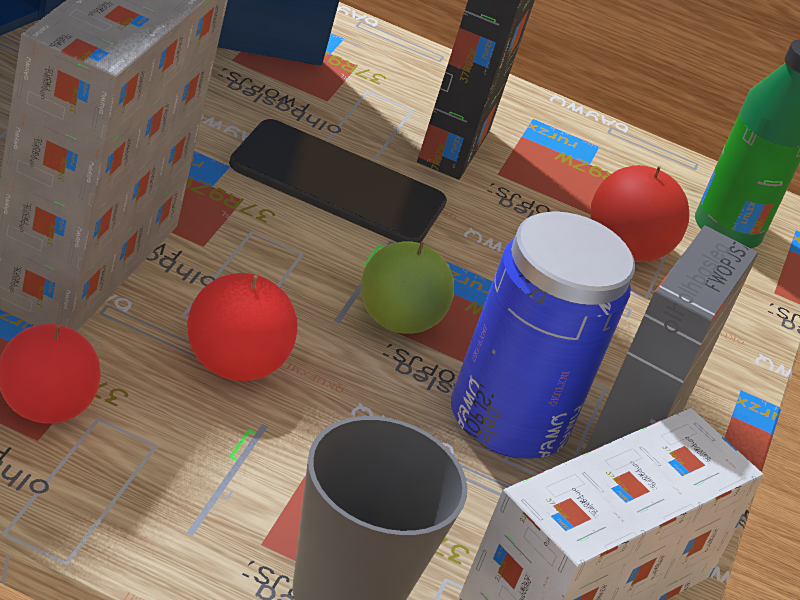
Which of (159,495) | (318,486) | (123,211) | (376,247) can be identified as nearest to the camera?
(318,486)

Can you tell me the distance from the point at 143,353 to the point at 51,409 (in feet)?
0.369

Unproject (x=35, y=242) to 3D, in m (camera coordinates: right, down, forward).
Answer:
(-0.228, -0.036, 1.141)

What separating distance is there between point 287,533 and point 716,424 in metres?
0.348

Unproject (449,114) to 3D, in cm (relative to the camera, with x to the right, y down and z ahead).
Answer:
(3.8, -14.3, 140.4)

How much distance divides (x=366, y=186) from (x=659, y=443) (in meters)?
0.377

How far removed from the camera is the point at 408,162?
1436mm

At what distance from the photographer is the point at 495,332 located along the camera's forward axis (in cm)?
115.1

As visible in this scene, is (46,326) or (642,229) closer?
(46,326)

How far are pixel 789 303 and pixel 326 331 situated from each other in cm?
39.2

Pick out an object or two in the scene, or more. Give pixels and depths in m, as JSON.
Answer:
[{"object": "cup", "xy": [377, 492], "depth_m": 1.066}, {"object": "box", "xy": [618, 519], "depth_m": 1.039}]

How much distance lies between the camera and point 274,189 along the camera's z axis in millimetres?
1362

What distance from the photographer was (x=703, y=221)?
1464mm

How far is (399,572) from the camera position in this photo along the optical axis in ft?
3.290

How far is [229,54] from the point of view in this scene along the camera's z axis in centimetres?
149.1

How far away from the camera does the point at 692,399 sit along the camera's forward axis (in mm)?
1295

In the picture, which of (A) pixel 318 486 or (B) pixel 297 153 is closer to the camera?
(A) pixel 318 486

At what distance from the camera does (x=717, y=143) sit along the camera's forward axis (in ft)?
6.239
